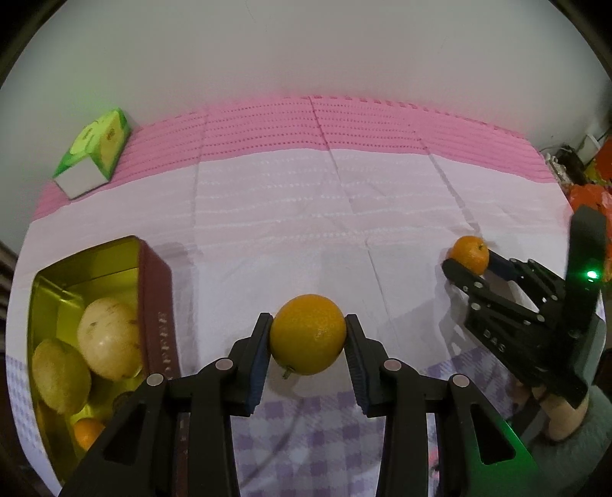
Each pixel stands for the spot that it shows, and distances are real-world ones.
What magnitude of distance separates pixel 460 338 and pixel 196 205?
10.79 inches

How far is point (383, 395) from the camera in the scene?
6.3 centimetres

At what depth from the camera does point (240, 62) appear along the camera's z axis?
237 mm

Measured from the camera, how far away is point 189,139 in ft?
0.85

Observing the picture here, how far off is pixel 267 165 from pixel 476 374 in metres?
0.29

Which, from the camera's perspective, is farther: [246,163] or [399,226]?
[246,163]

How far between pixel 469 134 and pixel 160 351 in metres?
0.53

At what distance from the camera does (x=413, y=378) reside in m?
0.07

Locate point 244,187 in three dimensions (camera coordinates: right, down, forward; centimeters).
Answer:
(-6.1, -7.1, 22.0)

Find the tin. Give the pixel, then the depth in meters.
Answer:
(155, 306), 0.133 meters

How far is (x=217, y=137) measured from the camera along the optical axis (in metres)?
0.26

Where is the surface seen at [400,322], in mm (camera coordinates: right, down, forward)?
(74, 50, 169)

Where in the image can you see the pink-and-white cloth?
(287,229)

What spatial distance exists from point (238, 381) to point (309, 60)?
0.38m

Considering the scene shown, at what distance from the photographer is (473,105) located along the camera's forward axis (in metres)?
0.31

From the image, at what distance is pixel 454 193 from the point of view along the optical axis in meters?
0.23

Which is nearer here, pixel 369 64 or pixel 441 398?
pixel 441 398

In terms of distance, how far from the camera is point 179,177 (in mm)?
226

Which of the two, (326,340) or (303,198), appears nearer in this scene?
(326,340)
